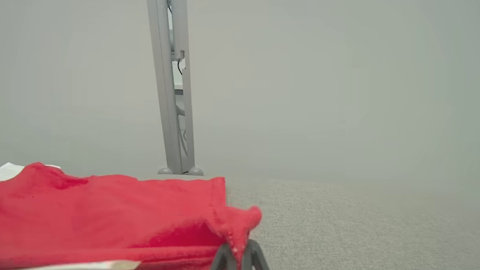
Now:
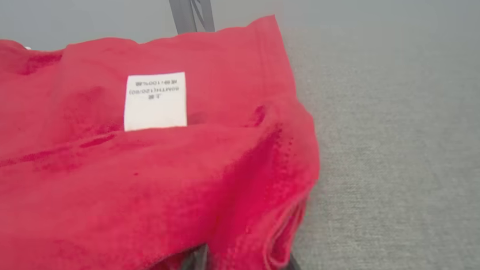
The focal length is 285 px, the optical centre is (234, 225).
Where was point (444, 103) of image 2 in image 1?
[299, 239]
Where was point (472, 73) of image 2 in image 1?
[320, 224]
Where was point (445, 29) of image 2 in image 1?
[316, 196]
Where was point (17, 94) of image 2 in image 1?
[49, 201]
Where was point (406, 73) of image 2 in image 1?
[286, 220]
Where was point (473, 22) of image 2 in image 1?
[334, 193]
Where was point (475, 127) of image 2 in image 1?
[311, 253]
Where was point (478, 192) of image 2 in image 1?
out of view
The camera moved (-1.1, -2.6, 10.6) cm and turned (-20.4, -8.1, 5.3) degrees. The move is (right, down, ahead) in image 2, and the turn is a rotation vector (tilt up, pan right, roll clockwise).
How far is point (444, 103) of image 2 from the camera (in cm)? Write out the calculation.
In image 1: (299, 239)
Lens distortion: small
Corrected for the turn = (299, 239) rotated by (20.4, 8.1, -5.3) degrees = (344, 124)
Shift in x = 344 - 444 = -100 px
Pixels from centre = 344 - 234 = 110 px
Depth = (focal length · move right - pixels from centre · move ahead) / shift = (285 · (-1.1) - 110 · 10.6) / (-100) = (-313.5 - 1166) / (-100) = -1479.5 / (-100) = 14.8 cm
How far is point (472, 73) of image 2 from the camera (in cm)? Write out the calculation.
In image 1: (320, 224)
Lens distortion: too large to triangulate
Depth by eye ≈ 15.8 cm
